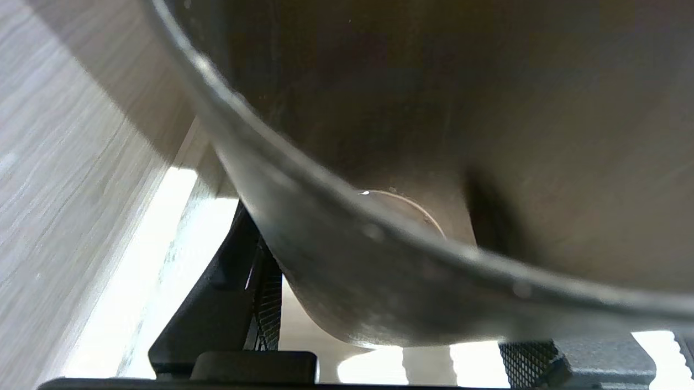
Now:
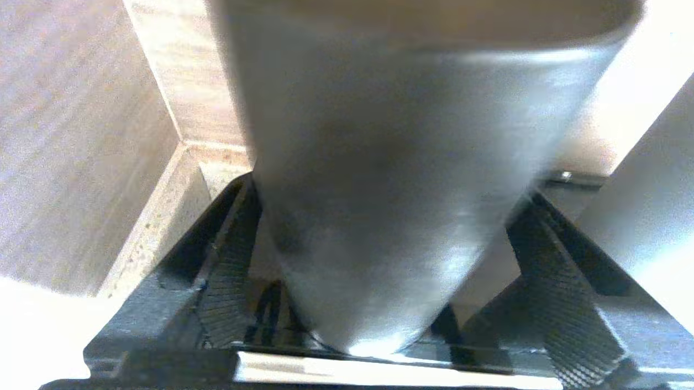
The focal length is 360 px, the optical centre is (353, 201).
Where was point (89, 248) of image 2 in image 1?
[169, 127]
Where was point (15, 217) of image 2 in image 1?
[137, 87]
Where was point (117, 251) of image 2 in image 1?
[183, 137]
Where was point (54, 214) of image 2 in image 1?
[154, 94]
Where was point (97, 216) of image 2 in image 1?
[173, 105]
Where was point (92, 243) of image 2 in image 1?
[171, 123]
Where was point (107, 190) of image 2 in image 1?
[178, 89]
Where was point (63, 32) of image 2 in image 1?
out of view
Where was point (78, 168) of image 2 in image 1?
[164, 67]
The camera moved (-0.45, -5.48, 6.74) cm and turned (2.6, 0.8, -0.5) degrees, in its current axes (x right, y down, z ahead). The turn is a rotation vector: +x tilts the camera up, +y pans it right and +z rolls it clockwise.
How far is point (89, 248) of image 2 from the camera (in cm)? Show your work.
In image 1: (169, 127)
Lens distortion: small
Without the rotation = (169, 127) rotated by (-2.6, -0.8, 0.5) degrees = (165, 142)
Parallax in y = 142 - 248 = -106 px
Pixels from centre = 142 - 201 = -59 px
Depth = (focal length * move down - pixels from centre * move ahead) / parallax = (360 * (-5.48) - (-59) * 6.74) / (-106) = (-1972.8 - (-397.66)) / (-106) = -1575.14 / (-106) = 14.9 cm
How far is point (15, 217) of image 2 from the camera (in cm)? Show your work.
In image 1: (137, 87)
Lens distortion: small
Without the rotation = (137, 87) rotated by (-2.6, -0.8, 0.5) degrees = (134, 102)
Parallax in x = 134 - 15 = 119 px
Pixels from centre = 134 - 353 = -219 px
Depth = (focal length * move right - pixels from centre * move ahead) / parallax = (360 * (-0.45) - (-219) * 6.74) / 119 = (-162 - (-1476.06)) / 119 = 1314.06 / 119 = 11.0 cm
